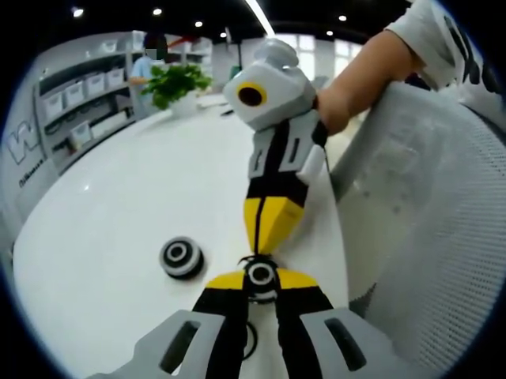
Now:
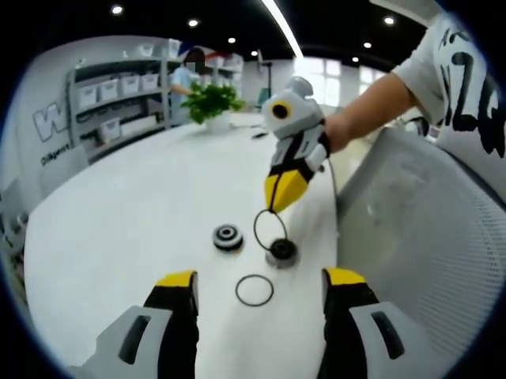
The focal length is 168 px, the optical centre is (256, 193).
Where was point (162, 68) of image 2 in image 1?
[127, 61]
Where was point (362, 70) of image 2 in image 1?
[337, 43]
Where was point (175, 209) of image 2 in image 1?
[125, 219]
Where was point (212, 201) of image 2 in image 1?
[167, 201]
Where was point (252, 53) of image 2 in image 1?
[221, 35]
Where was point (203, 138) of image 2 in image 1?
[170, 125]
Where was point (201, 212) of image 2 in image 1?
[153, 219]
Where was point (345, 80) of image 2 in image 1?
[320, 54]
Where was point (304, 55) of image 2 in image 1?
[276, 32]
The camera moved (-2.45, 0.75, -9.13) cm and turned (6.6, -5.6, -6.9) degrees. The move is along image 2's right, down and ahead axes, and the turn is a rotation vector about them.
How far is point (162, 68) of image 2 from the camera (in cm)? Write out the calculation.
In image 1: (127, 61)
Lens distortion: too large to triangulate
Depth ≈ 163.1 cm
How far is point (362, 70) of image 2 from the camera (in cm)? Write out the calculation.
In image 1: (337, 43)
Lens distortion: too large to triangulate
Depth ≈ 302.4 cm
